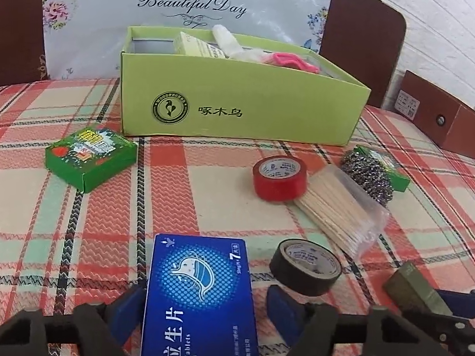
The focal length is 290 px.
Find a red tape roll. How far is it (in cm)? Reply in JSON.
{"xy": [280, 178], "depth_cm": 22.1}
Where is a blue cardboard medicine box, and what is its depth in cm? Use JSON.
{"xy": [198, 319], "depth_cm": 12.8}
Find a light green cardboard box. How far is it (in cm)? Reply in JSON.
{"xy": [170, 94], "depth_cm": 24.8}
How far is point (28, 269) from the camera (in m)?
0.156
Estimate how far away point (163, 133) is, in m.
0.278
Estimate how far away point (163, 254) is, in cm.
15.4
